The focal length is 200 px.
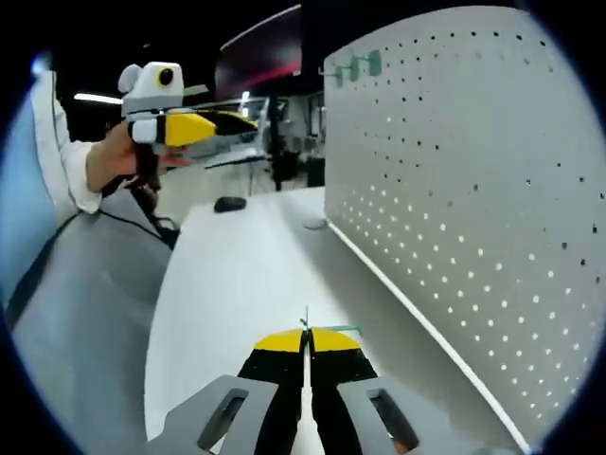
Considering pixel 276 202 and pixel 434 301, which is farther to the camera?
pixel 276 202

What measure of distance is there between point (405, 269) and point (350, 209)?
155 mm

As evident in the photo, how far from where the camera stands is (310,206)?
0.56 metres

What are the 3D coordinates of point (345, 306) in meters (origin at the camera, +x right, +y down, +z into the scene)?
(0.052, 0.096, 0.253)

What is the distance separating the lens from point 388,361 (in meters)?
0.18

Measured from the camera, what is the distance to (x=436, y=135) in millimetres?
154

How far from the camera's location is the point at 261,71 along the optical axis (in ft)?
1.93

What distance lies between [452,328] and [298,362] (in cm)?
20.4

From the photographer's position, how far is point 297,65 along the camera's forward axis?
1.659 ft

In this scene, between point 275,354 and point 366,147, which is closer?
point 275,354

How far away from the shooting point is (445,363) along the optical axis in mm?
156

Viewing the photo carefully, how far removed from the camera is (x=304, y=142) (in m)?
4.72

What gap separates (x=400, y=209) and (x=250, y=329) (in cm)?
24.0

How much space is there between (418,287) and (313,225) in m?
0.28

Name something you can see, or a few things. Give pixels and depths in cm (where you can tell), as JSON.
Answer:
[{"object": "black mouse", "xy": [228, 203], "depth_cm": 52.9}, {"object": "table", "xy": [227, 284], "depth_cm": 28.8}, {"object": "pegboard", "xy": [454, 171], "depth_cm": 14.6}, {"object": "cable", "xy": [140, 227]}]

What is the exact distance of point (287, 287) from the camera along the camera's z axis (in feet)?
0.94

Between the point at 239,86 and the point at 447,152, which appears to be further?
the point at 239,86

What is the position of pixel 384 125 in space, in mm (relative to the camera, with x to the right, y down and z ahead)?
(102, -143, 220)
